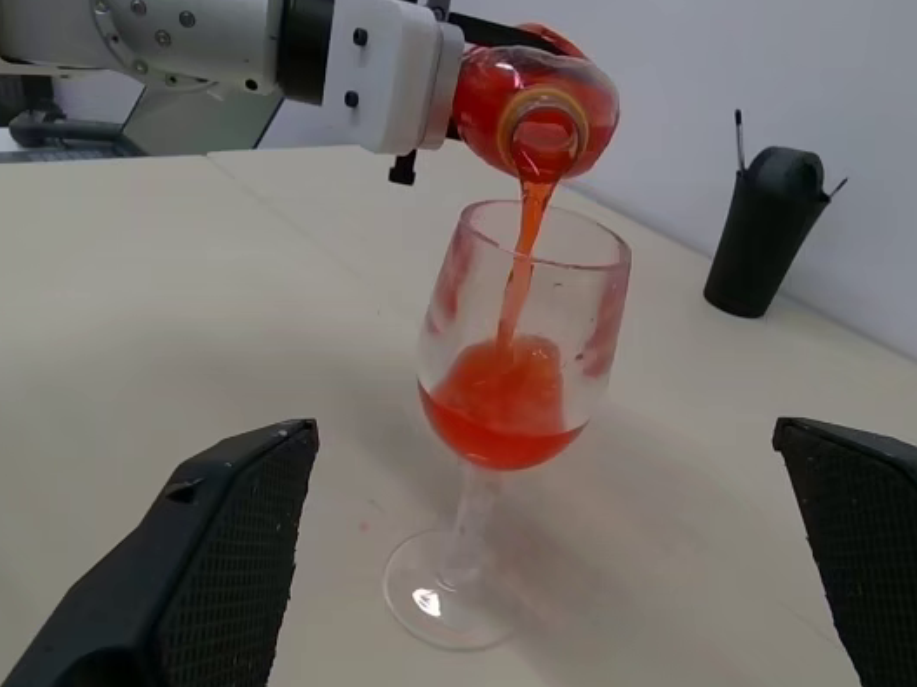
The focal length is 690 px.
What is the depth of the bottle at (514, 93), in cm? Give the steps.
True span ≈ 6.1 cm
Edge pixels: (462, 58), (601, 151)
Span in pixels = √((601 - 462)² + (151 - 58)²) = 167 px
Depth = focal length · true span / span in pixels = 690 · 6.1 / 167 = 25.2 cm
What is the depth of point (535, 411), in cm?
24.2
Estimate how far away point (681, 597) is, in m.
0.324
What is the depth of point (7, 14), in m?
0.250
